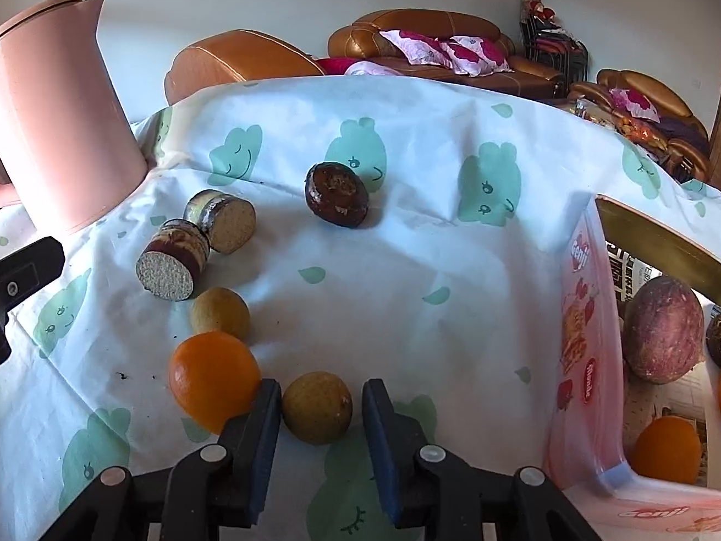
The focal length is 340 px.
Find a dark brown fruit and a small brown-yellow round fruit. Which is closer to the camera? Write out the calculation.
Dark brown fruit: at (335, 194), depth ≈ 18.4 cm
Small brown-yellow round fruit: at (318, 408), depth ≈ 10.8 cm
Compare the depths: 10.8 < 18.4
Closer to the camera: small brown-yellow round fruit
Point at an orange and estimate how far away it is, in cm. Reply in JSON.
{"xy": [213, 380], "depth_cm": 10.8}
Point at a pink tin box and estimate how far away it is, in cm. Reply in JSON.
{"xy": [584, 364], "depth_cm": 9.6}
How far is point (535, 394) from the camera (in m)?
0.113
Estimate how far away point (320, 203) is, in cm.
18.4
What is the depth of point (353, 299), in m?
0.157
